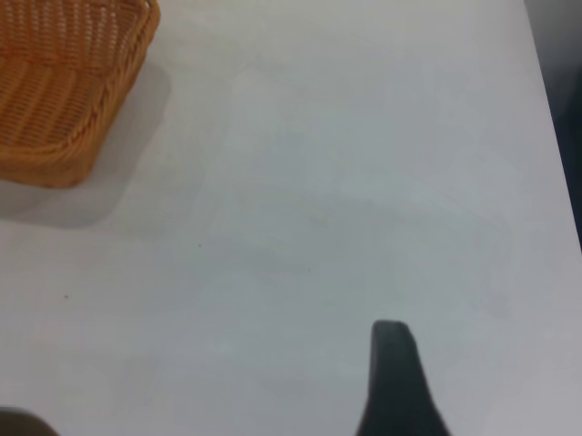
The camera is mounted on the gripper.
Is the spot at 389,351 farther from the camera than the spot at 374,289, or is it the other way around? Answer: the spot at 374,289
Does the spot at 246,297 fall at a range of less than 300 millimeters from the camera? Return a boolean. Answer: false
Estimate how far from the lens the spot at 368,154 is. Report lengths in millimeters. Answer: about 547 millimeters
